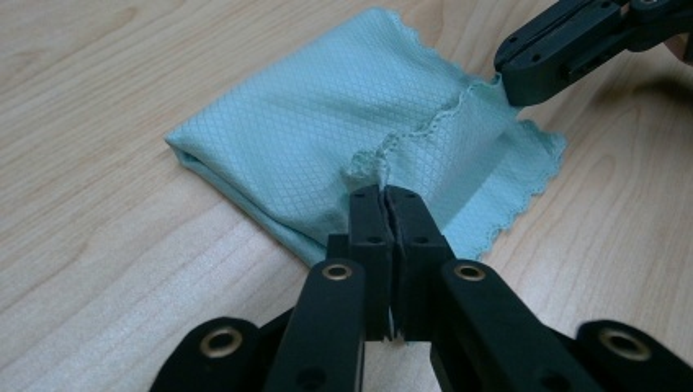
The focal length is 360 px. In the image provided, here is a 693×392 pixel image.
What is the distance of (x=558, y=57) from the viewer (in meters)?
0.125

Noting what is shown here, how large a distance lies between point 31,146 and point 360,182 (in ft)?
0.413

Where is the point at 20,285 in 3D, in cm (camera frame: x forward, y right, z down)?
(10.9, -10.1, 2.7)

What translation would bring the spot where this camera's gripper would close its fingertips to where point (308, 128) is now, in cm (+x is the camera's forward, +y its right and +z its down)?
(1.4, -2.3, -3.2)

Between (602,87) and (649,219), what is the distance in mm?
84

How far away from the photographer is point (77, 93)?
14.7cm

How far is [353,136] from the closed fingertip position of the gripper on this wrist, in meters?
0.035

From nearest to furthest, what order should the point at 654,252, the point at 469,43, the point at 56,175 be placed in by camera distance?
the point at 56,175, the point at 654,252, the point at 469,43

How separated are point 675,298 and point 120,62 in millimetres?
254

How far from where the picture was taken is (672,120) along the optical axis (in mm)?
194

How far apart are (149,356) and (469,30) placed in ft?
0.727

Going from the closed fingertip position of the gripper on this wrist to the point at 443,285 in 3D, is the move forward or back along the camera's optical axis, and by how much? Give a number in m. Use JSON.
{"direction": "back", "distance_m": 0.048}

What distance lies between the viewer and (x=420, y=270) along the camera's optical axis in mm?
74

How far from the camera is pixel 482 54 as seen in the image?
19.8 centimetres

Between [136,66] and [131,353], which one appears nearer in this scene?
[131,353]

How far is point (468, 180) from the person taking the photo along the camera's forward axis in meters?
0.137

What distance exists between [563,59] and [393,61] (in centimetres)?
6.8

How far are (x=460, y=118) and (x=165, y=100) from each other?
12.1cm

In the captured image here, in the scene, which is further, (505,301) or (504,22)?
(504,22)

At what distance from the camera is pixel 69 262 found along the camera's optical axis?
11.4cm

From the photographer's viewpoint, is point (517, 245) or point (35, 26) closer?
point (517, 245)

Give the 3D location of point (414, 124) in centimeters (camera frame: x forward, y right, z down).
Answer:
(14.4, 2.7, -2.9)

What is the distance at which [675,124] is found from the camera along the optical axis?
19.2cm

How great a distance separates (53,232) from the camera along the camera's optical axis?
0.118 metres

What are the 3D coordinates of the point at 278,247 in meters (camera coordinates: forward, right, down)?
(0.120, -0.023, 0.017)

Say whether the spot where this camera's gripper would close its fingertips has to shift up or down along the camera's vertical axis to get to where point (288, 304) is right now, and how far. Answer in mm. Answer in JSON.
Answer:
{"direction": "down", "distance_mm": 28}

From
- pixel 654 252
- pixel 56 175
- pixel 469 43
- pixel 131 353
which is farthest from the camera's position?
pixel 469 43
